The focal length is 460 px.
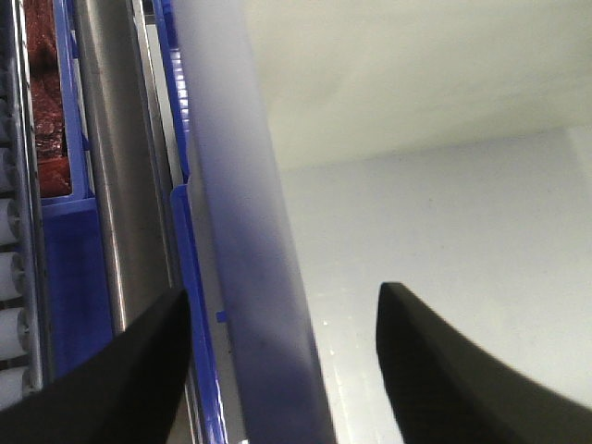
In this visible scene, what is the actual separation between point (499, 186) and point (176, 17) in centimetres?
29.4

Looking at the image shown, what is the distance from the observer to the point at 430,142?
327 millimetres

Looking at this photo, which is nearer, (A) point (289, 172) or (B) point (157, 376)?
(B) point (157, 376)

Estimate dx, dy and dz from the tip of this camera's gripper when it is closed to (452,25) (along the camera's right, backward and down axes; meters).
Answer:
(0.071, -0.076, -0.106)

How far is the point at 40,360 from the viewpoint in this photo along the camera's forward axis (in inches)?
8.80

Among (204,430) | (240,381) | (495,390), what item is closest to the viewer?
(495,390)

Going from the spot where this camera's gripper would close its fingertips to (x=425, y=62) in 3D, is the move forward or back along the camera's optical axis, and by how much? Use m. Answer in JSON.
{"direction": "forward", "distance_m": 0.101}

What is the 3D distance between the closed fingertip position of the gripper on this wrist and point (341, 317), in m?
0.207

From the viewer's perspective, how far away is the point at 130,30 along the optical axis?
0.347m

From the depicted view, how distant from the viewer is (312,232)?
33.1 centimetres

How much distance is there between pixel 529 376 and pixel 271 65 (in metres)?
0.249

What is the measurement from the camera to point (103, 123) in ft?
0.989

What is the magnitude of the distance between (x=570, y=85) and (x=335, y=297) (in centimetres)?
20.4

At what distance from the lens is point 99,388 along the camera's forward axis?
0.237ft

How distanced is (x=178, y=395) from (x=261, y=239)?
0.041 metres

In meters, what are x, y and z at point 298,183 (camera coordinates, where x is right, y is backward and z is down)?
(0.009, -0.332, -0.014)

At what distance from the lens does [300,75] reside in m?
0.207

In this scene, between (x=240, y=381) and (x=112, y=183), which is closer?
(x=240, y=381)

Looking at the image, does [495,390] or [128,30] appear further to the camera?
[128,30]

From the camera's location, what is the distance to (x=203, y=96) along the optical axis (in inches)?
4.43

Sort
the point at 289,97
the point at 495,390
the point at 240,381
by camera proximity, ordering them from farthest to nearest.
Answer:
the point at 289,97
the point at 240,381
the point at 495,390

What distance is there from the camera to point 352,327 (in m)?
0.313

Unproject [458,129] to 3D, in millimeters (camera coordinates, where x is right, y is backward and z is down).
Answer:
(118, -314, -50)

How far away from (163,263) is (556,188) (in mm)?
299

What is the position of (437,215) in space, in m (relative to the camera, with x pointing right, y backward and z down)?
(0.108, -0.325, 0.009)

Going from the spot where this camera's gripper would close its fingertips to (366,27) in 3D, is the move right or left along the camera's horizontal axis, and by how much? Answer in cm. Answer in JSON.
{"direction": "right", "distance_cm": 3.3}

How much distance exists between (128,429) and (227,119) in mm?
69
